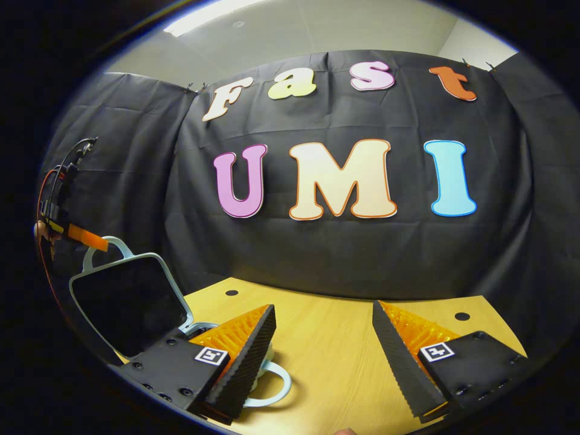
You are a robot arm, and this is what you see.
Which of the two, the spot at x=408, y=138 or the wooden table at pixel x=330, y=356, is further from the camera? -> spot at x=408, y=138
Determine whether the spot at x=382, y=172 is located at a distance greater than 300 millimetres from the camera. (yes/no) -> Yes.
Range to the spot at x=288, y=243 in mm? Leave out the unit. -> 694
Are the camera and the spot at x=462, y=162 separated by more than 210 millimetres? (yes/no) -> Yes.
Would you say the spot at x=447, y=335 is behind the spot at x=284, y=363, depth-wise, from the camera's view? (yes/no) -> No.
Find the distance between the wooden table at pixel x=330, y=356 and the spot at x=462, y=162. I need it in mm. Leave out the unit. -> 785
Work out how far the spot at x=345, y=356 is from the spot at x=408, y=138. I need it in mm. Leave out the unit. -> 777
